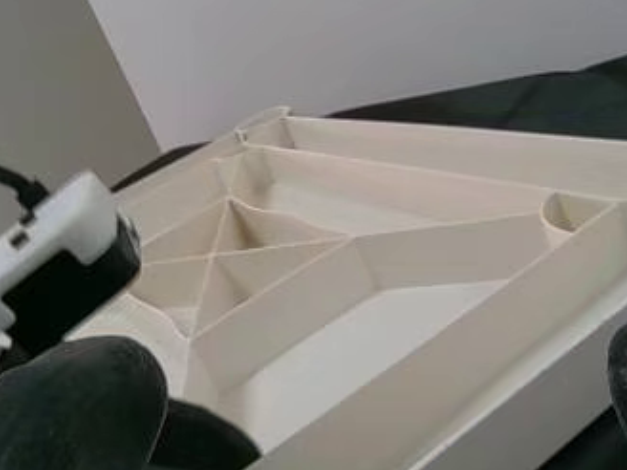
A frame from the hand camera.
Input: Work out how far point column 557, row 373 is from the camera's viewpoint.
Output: 223 mm
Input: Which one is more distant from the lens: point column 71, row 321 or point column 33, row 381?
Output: point column 71, row 321
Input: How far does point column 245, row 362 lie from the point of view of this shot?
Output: 343 mm
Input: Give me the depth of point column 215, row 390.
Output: 337 mm
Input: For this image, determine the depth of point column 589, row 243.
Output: 273 mm
